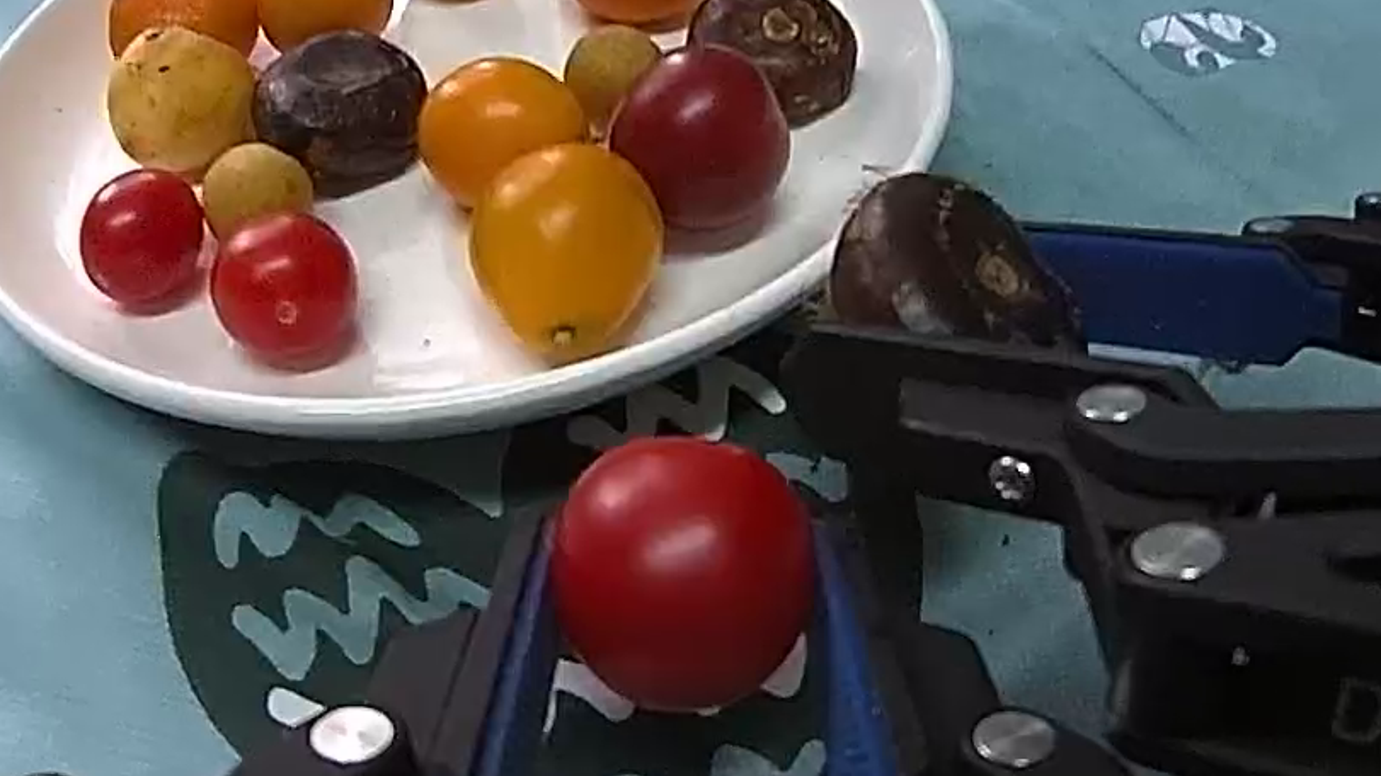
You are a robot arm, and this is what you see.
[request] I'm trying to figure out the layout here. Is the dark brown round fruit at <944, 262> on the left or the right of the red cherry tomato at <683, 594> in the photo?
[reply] Right.
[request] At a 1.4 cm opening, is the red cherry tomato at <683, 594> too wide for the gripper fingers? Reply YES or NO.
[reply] YES.
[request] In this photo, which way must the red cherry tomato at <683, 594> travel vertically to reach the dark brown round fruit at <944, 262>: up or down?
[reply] Up.
